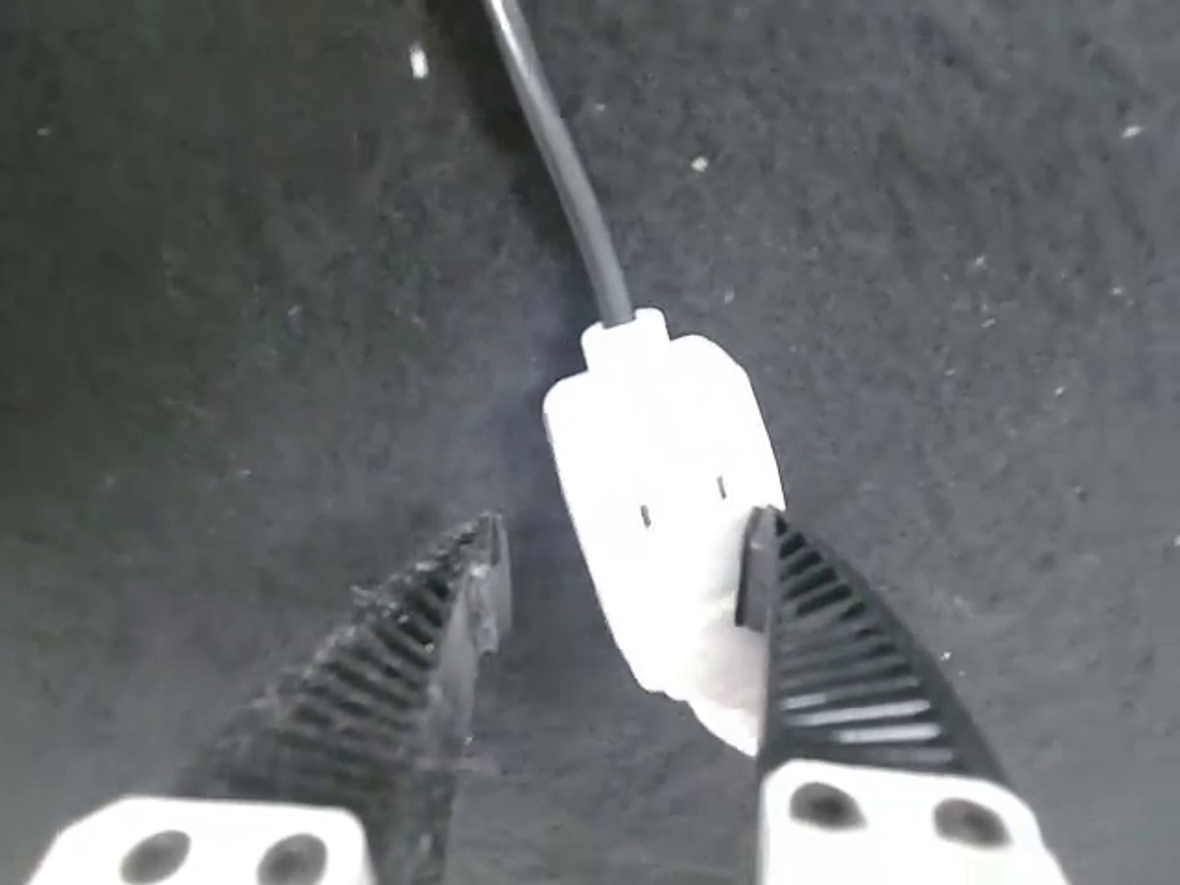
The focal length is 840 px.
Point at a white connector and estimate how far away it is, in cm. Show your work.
Pixel: (657, 432)
Edge pixels: (588, 567), (782, 503)
Span in pixels = √((782 - 588)² + (567 - 503)²) = 204 px
Physical span ≈ 3.0 cm
Distance = focal length · physical span / span in pixels = 840 · 3.0 / 204 = 12.4 cm
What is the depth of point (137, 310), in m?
0.12
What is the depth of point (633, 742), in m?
0.16
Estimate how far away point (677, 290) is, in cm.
12.5
